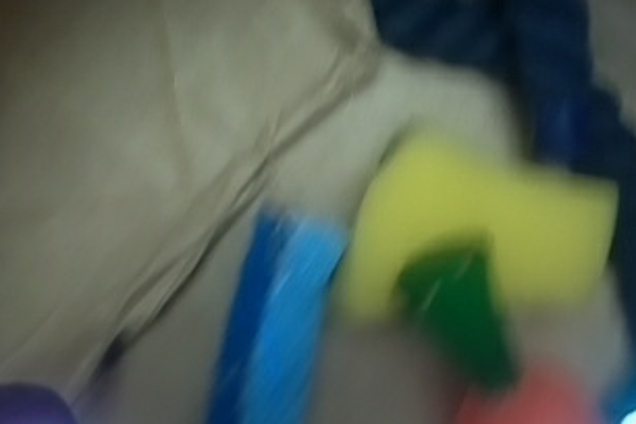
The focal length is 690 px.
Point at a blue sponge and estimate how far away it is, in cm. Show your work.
Position in the image: (267, 362)
Edge pixels: (223, 348), (312, 369)
Span in the image = sqrt((312 - 223)**2 + (369 - 348)**2) = 91 px
True span ~ 2.0 cm
Depth = focal length * true span / span in the image = 690 * 2.0 / 91 = 15.2 cm
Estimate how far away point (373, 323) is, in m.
0.17
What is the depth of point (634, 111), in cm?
16.3
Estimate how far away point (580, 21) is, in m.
0.14
